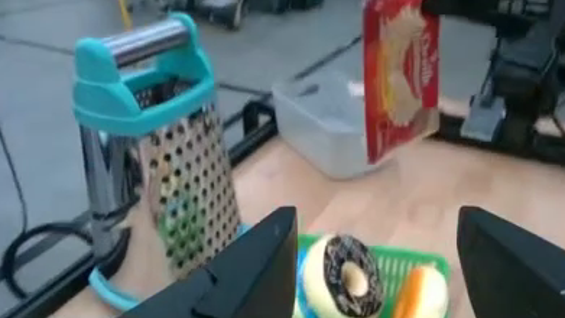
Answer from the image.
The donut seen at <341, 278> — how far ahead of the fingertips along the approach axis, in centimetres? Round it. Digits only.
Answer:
23
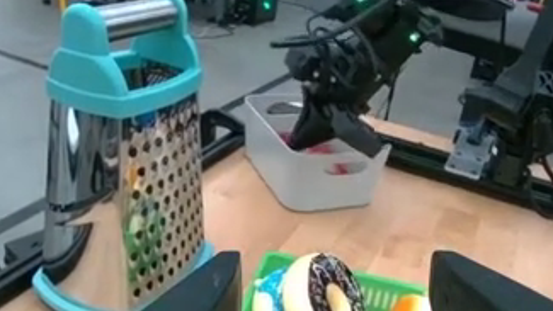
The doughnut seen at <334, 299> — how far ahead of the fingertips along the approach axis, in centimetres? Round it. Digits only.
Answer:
27
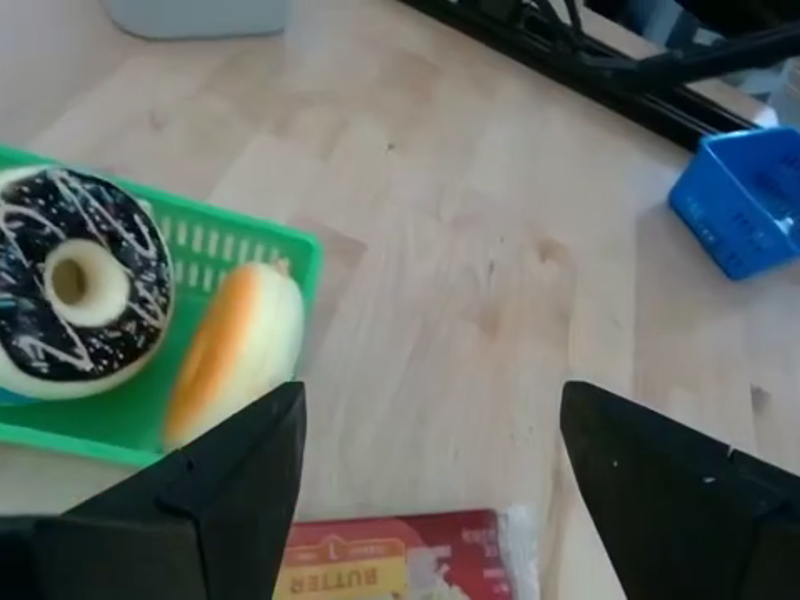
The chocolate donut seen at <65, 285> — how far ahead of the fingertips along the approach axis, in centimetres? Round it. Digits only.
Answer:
8
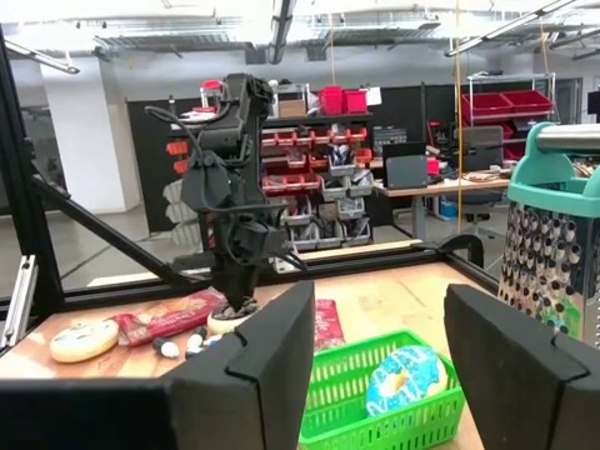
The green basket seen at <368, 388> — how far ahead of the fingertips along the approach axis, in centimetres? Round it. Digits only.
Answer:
20
